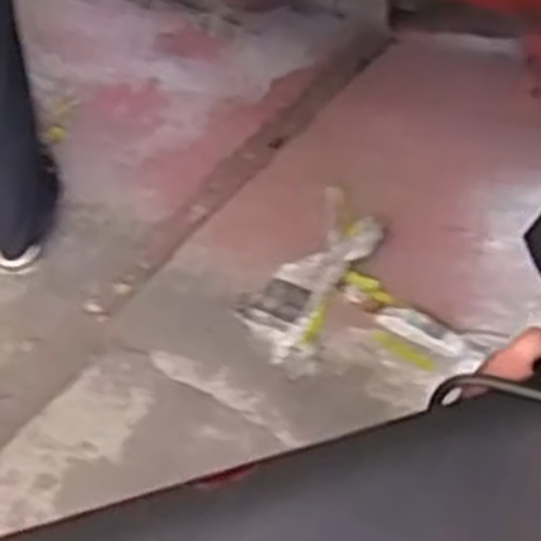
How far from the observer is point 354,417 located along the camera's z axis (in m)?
1.521

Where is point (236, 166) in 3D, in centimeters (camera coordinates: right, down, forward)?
(-5.9, -18.3, 175.3)

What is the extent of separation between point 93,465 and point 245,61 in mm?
859

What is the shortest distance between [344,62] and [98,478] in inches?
35.58

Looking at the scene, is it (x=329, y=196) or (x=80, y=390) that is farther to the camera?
(x=329, y=196)

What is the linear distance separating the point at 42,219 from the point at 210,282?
0.299 metres

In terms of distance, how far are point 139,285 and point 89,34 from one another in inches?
21.38

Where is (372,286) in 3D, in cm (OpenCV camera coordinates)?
(15.9, 2.2, 160.9)

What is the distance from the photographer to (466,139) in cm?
178.7

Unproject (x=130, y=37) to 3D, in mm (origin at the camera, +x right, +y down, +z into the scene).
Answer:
(-274, -456, 1889)

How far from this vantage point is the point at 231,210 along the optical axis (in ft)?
5.562

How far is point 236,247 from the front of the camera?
5.528 ft

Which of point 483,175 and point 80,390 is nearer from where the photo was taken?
point 80,390

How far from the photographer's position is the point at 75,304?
1.591 m

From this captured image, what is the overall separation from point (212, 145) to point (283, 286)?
0.329 metres

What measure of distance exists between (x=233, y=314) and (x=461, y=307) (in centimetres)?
35.9

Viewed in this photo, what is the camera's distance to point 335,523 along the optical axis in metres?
0.219

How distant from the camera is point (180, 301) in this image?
160.7 cm

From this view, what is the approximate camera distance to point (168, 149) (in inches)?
70.34

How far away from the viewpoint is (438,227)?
169.0 centimetres
